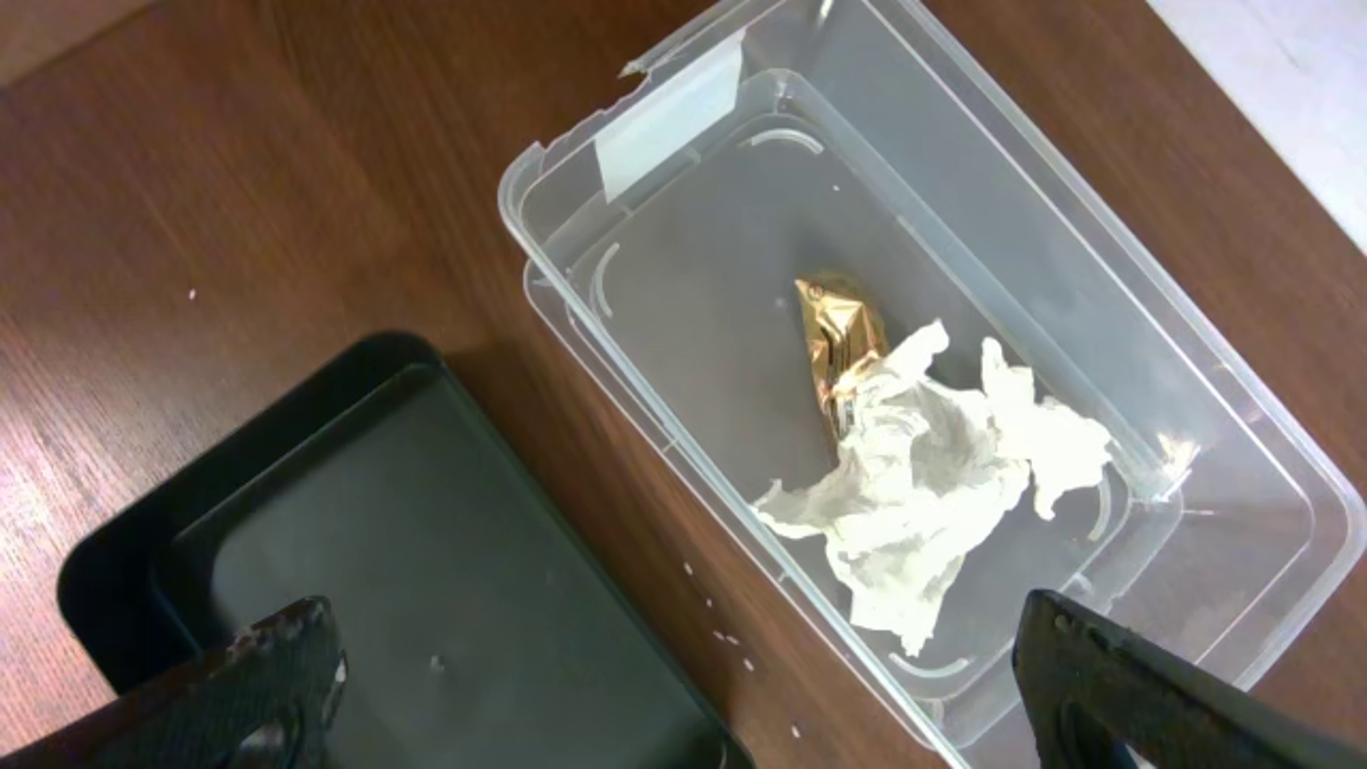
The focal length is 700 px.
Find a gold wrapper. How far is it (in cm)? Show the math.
Location: (842, 323)
Edge pixels: (809, 361), (887, 346)
Apparent size = sqrt((887 - 809)**2 + (361 - 346)**2) = 79 px
Physical size ~ 3.8 cm
Distance = focal length * physical size / apparent size = 700 * 3.8 / 79 = 33.7 cm
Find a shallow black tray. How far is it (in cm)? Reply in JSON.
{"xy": [364, 503], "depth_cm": 33.6}
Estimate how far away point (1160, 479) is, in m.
0.35
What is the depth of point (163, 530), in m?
0.32
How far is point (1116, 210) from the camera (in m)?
0.38
